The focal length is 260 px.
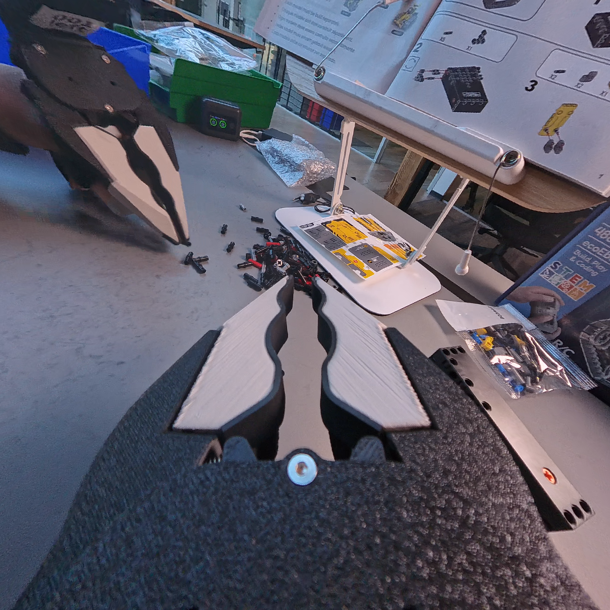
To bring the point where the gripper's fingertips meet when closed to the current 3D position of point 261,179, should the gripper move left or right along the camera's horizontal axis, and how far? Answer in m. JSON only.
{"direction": "left", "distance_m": 0.076}

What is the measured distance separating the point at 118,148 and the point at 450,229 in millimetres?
3120

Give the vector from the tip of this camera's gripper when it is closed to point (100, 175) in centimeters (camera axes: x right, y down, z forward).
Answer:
(-16.0, -8.7, 4.8)

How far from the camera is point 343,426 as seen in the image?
0.234 ft

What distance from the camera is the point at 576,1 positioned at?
174 mm

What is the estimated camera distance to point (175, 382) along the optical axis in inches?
2.93

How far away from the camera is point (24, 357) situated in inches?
6.15

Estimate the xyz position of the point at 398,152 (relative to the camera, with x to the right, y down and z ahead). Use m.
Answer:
(1.656, -2.699, 4.544)

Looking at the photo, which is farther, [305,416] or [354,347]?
[305,416]

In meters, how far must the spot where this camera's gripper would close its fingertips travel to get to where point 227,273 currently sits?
0.135

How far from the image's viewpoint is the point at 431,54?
212 millimetres

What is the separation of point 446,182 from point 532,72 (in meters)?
3.809

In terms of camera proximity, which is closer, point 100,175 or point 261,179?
point 100,175

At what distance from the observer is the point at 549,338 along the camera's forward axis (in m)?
0.324

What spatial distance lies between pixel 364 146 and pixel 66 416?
5.105 metres

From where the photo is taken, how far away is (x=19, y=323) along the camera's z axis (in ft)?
0.553

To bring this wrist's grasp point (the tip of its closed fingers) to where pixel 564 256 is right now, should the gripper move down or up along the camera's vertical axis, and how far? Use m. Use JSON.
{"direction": "up", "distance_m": 0.042}

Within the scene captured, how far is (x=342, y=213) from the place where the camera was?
1.350 ft

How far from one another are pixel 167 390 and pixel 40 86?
251 millimetres

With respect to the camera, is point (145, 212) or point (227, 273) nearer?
point (145, 212)

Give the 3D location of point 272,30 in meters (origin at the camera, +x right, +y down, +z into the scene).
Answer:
(-0.036, -0.304, 0.284)

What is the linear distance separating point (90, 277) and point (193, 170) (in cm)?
26.3

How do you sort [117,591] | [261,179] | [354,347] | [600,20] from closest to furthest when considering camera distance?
1. [117,591]
2. [354,347]
3. [600,20]
4. [261,179]

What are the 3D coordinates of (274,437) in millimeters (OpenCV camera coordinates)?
(-19, 86, 165)

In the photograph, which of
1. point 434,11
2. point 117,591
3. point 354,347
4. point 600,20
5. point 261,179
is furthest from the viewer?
point 261,179

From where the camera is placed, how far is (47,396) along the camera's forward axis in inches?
5.75

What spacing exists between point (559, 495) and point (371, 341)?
145 mm
